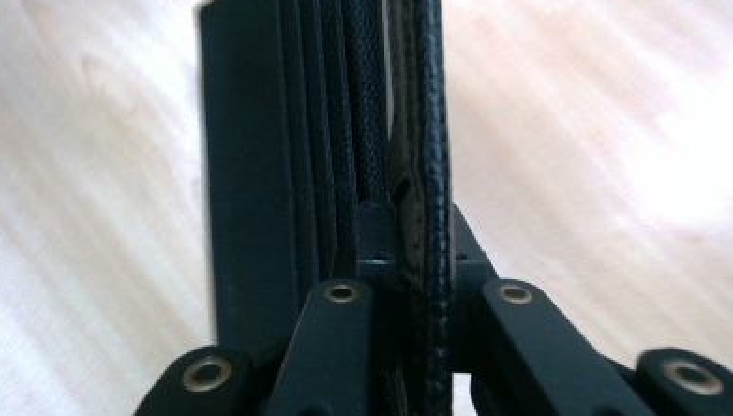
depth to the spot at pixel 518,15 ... 30 cm
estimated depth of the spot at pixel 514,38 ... 29 cm
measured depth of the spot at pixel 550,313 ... 7 cm
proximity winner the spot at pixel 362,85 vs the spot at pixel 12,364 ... The spot at pixel 362,85
